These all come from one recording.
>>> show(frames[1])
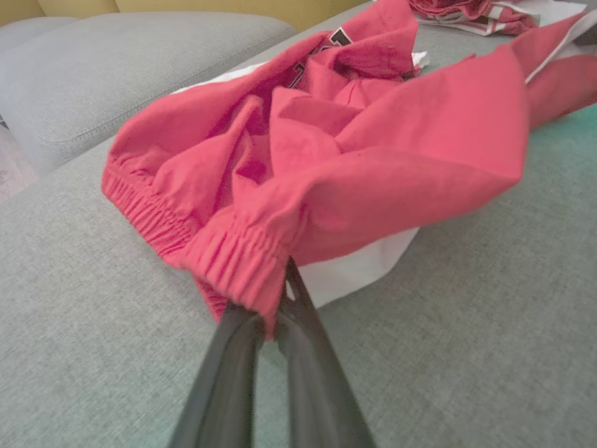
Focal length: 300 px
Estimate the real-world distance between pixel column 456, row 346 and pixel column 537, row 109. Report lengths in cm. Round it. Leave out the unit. 16
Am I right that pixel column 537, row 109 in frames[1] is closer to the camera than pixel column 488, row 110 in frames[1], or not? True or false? False.
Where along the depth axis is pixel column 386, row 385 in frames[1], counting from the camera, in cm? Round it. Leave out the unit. 11
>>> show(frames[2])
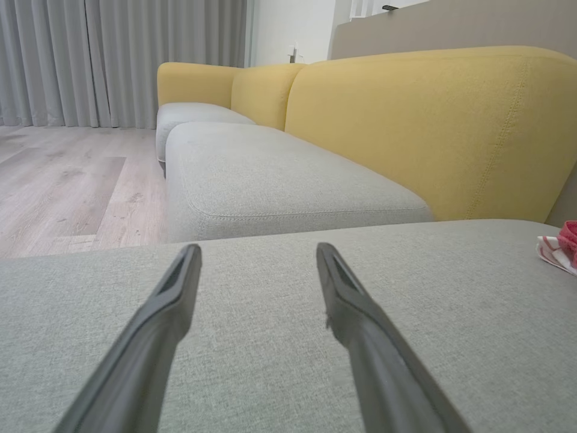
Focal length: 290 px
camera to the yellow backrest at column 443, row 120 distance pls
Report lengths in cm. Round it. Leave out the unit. 73
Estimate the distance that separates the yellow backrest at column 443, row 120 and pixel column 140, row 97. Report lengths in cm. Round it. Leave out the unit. 316
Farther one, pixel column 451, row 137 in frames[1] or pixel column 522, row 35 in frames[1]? pixel column 522, row 35 in frames[1]
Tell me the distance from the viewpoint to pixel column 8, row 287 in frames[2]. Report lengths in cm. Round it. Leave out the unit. 21
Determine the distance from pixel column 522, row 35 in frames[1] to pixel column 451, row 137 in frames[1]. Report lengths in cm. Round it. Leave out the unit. 10
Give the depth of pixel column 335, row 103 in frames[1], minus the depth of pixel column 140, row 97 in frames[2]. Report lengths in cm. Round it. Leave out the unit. -282
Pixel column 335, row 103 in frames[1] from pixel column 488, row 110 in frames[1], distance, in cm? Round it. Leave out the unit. 8
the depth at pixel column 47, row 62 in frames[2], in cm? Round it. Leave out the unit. 256
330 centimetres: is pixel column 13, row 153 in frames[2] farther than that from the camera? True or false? False.
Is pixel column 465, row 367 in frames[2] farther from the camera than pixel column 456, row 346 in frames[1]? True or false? True.
